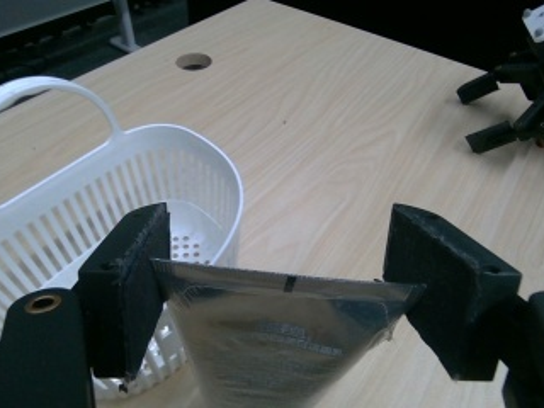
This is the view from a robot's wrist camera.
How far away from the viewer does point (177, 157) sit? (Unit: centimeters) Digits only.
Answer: 25.9
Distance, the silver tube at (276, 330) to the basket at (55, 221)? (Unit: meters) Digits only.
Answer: 0.198
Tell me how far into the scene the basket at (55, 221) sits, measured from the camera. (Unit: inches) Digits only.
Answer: 8.7
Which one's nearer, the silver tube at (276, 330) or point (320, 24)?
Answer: silver tube at (276, 330)
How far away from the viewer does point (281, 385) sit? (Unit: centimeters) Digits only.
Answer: 9.4
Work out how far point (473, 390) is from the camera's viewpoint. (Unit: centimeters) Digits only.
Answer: 24.9
